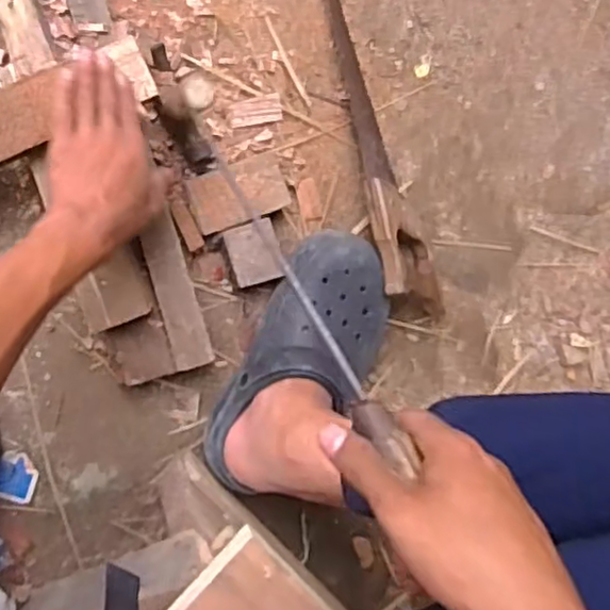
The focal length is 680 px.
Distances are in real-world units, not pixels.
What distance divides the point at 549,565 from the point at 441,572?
47 mm

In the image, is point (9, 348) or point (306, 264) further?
point (306, 264)

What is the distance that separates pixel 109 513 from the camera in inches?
29.80

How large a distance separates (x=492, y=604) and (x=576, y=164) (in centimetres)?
58.2

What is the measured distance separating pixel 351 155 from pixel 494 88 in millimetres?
178

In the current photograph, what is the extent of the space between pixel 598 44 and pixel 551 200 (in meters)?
0.181

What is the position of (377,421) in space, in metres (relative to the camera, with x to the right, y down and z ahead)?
(0.036, 0.060, 0.434)

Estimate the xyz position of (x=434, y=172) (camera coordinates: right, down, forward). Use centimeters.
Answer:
(13.8, -15.0, 78.8)

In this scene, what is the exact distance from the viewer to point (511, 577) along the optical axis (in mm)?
368

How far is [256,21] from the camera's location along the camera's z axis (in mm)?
701

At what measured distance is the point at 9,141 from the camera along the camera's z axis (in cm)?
55.7

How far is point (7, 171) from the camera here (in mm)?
657

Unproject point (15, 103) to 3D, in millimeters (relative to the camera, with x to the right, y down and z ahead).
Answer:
(-253, -174, 549)

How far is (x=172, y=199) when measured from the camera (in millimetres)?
704

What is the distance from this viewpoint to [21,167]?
2.179 feet

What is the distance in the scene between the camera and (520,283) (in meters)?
0.847

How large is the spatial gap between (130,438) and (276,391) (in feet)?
0.604

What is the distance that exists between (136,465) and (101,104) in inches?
15.62

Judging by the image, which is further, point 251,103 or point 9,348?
point 251,103

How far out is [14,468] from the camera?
2.331 ft
